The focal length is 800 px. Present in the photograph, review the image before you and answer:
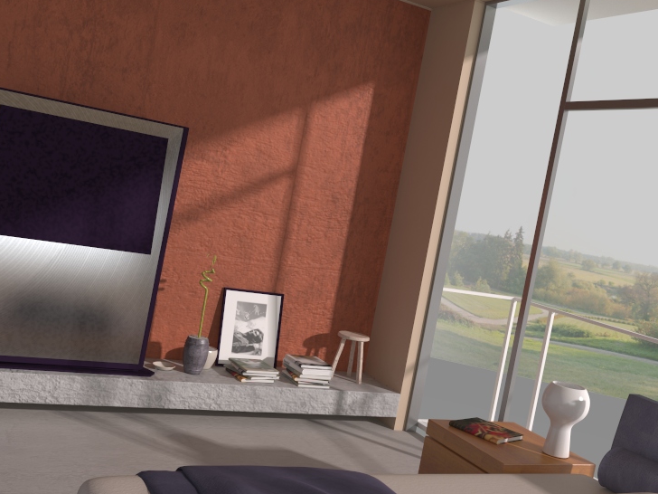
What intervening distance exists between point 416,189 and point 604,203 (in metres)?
17.0

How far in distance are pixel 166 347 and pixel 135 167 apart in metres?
1.36

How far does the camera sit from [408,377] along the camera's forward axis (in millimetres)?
5832

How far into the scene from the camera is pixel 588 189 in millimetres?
21603

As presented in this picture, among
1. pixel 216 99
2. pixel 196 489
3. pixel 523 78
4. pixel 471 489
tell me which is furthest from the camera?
pixel 523 78

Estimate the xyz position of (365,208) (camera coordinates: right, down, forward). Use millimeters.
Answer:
(283, -295, 6158)

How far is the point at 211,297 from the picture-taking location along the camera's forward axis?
5.73m

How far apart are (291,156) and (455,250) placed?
17.1m

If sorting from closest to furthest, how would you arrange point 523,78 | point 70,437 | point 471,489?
point 471,489, point 70,437, point 523,78

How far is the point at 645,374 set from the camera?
21.3 meters

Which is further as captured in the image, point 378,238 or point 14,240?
point 378,238

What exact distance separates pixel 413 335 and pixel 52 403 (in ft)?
8.09

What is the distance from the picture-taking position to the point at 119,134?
4.92m

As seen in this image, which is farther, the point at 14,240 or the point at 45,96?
the point at 45,96

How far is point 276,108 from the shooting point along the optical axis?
574 cm

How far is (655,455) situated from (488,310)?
19227mm

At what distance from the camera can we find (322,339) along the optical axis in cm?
615

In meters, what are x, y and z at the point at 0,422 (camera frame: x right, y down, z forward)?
(-1.85, 0.99, 4.62)

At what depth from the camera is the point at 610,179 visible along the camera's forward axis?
70.5 feet

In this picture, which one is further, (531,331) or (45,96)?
(531,331)

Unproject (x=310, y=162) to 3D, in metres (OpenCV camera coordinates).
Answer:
(-0.13, -0.62, 5.91)

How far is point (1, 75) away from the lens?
16.3 feet

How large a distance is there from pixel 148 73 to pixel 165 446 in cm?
239
